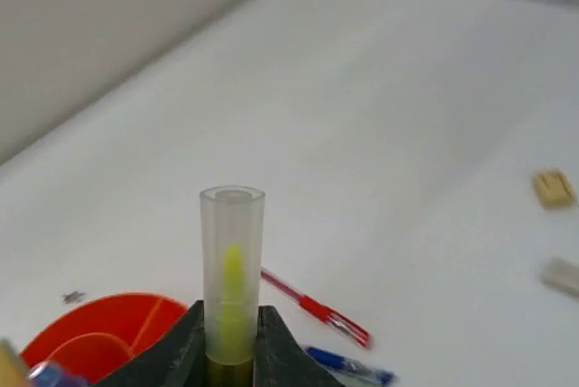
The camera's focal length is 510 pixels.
How far into the scene is the beige eraser located at x=555, y=190, counting from the camera?
Depth: 41.2 cm.
The beige eraser located at x=555, y=190 — how wide is it in reality?
Best guess: 2.9 cm.
